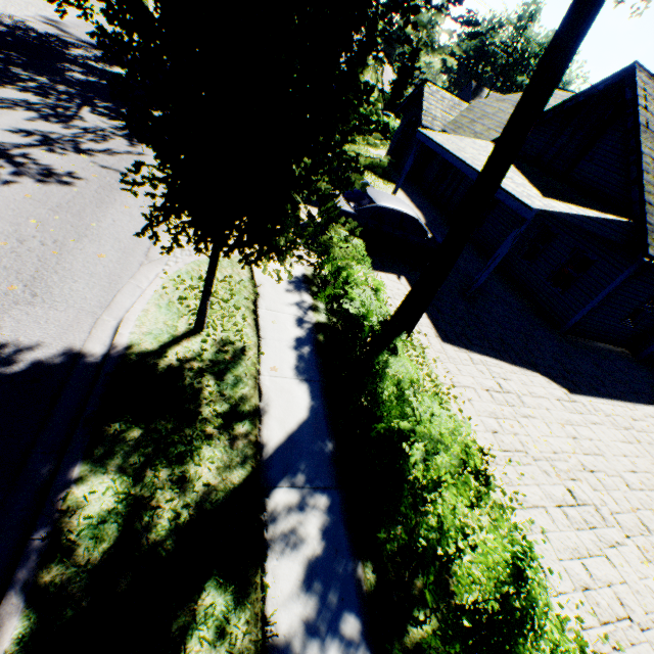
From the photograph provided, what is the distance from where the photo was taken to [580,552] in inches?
206

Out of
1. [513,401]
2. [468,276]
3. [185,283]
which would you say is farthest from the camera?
[468,276]

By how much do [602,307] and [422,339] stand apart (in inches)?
320

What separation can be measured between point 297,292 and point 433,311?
14.2 ft

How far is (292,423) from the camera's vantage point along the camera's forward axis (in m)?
4.86

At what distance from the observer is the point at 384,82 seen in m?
47.7

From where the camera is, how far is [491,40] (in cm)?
7600

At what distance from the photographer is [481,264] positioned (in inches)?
583

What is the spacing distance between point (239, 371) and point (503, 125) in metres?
21.5

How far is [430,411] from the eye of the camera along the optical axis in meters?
4.13

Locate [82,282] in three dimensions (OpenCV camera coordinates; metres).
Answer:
(-4.03, -0.73, 5.39)

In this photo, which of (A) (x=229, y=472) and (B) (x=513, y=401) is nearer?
(A) (x=229, y=472)

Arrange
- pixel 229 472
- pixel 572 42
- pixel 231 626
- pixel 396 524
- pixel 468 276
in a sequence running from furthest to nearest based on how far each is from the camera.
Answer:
pixel 468 276
pixel 572 42
pixel 229 472
pixel 396 524
pixel 231 626

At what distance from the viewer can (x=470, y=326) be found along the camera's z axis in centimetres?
970

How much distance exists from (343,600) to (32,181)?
9332 millimetres

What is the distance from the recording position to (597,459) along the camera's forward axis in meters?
7.25

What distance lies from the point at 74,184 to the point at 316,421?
297 inches

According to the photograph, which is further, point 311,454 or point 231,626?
point 311,454

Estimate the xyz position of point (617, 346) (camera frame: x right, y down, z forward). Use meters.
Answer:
(11.99, 0.82, 13.48)

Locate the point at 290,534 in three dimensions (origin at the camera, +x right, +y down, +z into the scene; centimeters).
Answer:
(-42, 239, 376)

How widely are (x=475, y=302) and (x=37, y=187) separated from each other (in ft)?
39.7

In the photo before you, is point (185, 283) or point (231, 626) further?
point (185, 283)

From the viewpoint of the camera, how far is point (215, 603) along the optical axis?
309 cm
